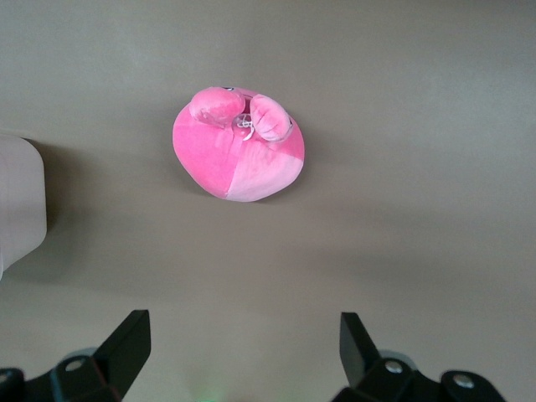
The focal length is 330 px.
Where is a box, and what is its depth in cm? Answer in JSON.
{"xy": [17, 202], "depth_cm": 45.8}
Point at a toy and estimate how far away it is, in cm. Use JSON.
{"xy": [239, 155], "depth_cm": 37.4}
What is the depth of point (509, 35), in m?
0.483
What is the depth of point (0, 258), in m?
0.430
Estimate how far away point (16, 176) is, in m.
0.453
